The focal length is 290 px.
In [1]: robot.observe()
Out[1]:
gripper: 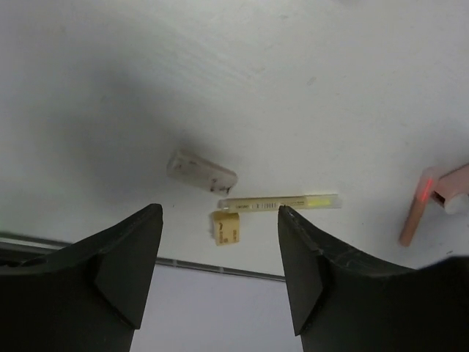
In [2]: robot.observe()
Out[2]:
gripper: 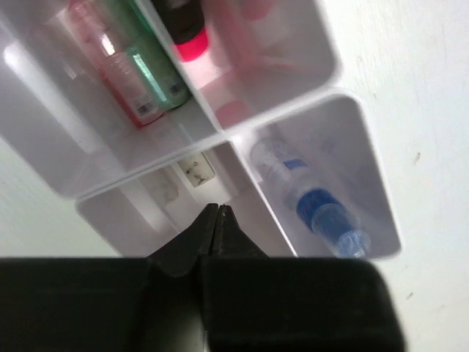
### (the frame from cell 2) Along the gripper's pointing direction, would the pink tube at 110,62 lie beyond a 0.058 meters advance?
Yes.

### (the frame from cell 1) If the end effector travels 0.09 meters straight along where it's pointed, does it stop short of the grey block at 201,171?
No.

